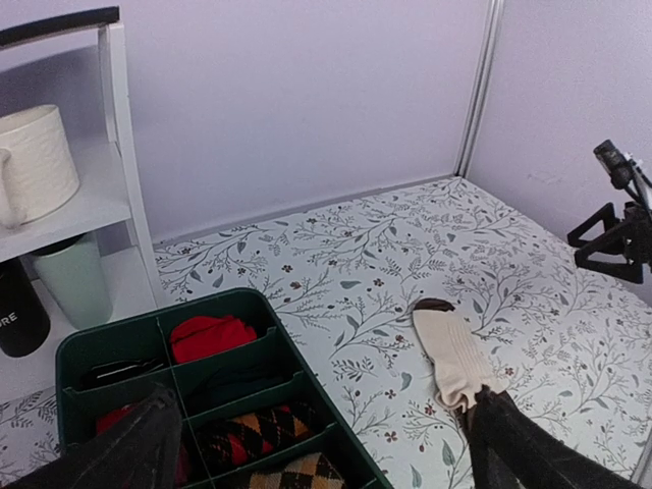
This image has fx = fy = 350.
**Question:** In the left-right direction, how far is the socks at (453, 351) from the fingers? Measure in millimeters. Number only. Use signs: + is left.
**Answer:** -168

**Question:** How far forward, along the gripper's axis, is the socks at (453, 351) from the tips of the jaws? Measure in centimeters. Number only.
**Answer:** 25

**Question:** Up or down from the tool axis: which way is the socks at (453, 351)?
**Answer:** down

